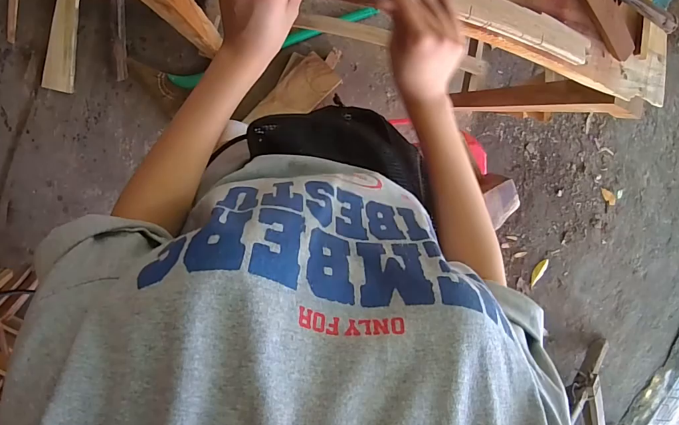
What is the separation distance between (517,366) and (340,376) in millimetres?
125

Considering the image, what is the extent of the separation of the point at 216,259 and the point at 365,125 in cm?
26.5

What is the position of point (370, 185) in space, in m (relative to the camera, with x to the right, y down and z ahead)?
(0.027, -0.023, 0.349)

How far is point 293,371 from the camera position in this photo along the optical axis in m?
0.182

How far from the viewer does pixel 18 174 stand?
1140mm

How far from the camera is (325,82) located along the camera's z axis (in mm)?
1217

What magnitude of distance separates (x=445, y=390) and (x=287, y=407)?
0.277 feet

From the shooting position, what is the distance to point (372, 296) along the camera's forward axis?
0.773 feet

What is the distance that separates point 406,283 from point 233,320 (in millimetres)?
108

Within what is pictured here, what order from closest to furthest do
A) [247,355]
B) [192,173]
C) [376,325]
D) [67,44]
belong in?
[247,355] < [376,325] < [192,173] < [67,44]

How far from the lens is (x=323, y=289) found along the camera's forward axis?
0.226 meters

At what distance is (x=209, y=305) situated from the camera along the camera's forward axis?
182mm

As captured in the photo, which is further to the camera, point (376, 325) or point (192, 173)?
point (192, 173)

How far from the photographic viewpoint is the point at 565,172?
55.44 inches

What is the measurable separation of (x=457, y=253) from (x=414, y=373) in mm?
213

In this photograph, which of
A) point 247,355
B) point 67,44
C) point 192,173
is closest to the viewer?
point 247,355

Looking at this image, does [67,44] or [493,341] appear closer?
[493,341]

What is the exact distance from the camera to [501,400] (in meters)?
0.210

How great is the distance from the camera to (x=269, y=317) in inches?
7.47

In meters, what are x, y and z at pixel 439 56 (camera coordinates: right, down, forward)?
(0.098, -0.146, 0.358)

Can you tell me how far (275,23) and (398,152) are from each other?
18.3cm

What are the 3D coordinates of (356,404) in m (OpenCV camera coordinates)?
(0.010, 0.092, 0.181)

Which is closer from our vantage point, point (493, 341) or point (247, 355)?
point (247, 355)
